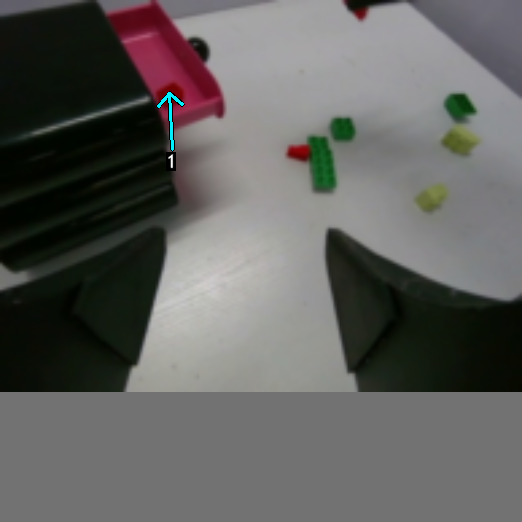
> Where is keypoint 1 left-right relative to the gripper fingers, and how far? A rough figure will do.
Approximately 3 inches to the left.
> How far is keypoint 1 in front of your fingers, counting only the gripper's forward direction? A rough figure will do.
9 inches from the fingertips.
